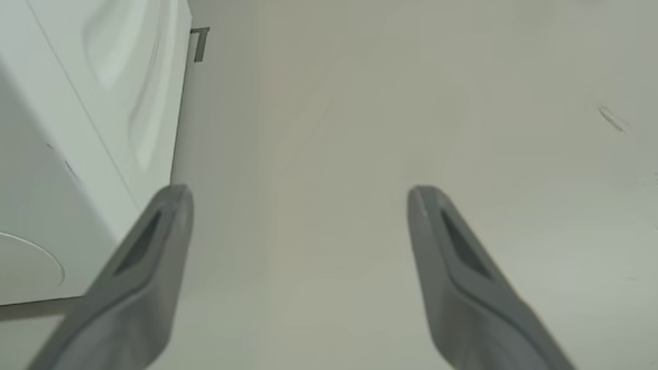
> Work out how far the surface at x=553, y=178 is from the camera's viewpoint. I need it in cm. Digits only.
55.5
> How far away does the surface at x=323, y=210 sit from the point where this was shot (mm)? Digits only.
549
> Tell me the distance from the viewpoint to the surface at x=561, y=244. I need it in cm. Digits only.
50.5
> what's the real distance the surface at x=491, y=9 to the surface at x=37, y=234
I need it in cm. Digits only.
62.8
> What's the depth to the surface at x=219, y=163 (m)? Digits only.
0.602
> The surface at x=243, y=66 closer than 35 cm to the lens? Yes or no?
No
